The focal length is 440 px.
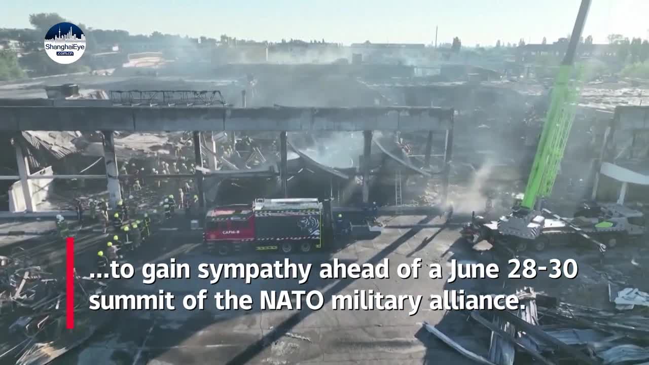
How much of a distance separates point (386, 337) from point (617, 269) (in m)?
13.4

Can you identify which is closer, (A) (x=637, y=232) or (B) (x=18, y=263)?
(B) (x=18, y=263)

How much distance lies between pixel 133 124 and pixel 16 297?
478 inches

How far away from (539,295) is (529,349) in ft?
11.5

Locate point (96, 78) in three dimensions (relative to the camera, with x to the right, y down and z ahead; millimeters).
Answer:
(-37665, -17181, 72062)

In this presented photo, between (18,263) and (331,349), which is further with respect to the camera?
(18,263)

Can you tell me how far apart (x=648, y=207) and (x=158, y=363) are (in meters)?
30.7

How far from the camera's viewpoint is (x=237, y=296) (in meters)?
19.0

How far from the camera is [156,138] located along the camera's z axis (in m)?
42.1

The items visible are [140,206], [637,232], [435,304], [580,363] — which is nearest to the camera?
[580,363]

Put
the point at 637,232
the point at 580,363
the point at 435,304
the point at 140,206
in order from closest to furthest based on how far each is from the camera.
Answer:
the point at 580,363 → the point at 435,304 → the point at 637,232 → the point at 140,206

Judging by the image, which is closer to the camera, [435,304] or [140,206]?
[435,304]

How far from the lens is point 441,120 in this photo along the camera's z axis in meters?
27.9

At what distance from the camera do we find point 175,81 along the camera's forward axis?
6956cm

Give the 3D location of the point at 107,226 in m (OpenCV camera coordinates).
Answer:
(-12.78, 2.59, 25.77)

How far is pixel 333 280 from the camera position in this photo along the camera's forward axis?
2047 cm

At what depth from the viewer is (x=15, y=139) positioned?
26.5 m

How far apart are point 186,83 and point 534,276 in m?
58.8

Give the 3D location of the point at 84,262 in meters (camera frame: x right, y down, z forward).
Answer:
(-11.92, 3.97, 21.70)

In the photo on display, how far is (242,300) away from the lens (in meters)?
18.6

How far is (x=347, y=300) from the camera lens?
18625 mm

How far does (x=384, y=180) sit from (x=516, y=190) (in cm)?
1096

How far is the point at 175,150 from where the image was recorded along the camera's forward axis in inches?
1531
